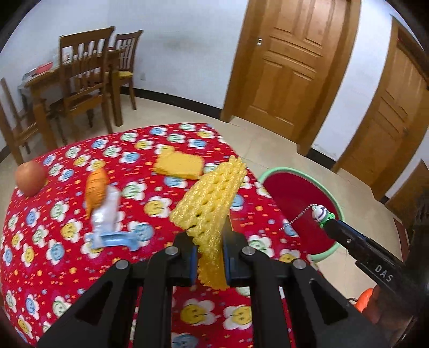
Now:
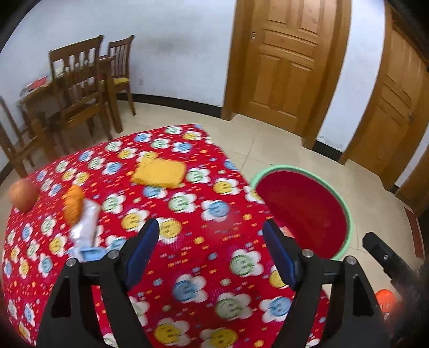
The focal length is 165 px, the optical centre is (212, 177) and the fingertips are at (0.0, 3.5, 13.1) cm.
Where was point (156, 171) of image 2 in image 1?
[177, 163]
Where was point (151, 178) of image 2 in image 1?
[172, 169]
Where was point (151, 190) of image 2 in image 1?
[172, 180]
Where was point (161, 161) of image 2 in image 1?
[181, 154]
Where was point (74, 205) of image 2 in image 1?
[100, 188]
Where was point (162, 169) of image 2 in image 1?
[182, 162]
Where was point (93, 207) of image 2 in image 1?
[115, 193]
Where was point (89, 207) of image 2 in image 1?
[110, 192]
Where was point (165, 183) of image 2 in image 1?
[185, 175]
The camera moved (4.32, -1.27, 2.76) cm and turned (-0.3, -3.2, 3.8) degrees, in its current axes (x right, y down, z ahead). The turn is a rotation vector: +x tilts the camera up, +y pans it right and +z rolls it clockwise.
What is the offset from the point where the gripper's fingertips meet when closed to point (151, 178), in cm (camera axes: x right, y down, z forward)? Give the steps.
Match in image 1: (172, 169)
Lens distortion: too large to triangulate
Estimated depth: about 24.2 cm
Right of the camera: about -9.5 cm
Down from the camera: about 0.3 cm
Offset = (right, down, depth) - fingertips = (-9.5, 0.3, 24.2) - (0.0, 3.5, 13.1) = (-9.5, -3.2, 11.1) cm
If I closed now, would that point be between the fingertips? no
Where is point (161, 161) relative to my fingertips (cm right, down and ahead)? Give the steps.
Match in image 1: (181, 154)
Lens distortion: small
Corrected for the turn = (181, 154) rotated by (0.3, 3.2, -3.8) degrees = (189, 155)
Disparity in x = 189 - 161 = 28 px
Pixels from centre = 189 - 212 = -23 px
Depth = (focal length * move right - pixels from centre * move ahead) / disparity = (165 * 4.32 - (-23) * 2.76) / 28 = (712.8 - (-63.48)) / 28 = 776.28 / 28 = 27.7 cm
Right of the camera: about -8.8 cm
Down from the camera: about -2.7 cm
Offset = (right, down, depth) - fingertips = (-8.8, -2.7, 27.7) - (0.0, 3.5, 13.1) = (-8.8, -6.2, 14.6) cm
If I closed now, would that point be between the fingertips? no
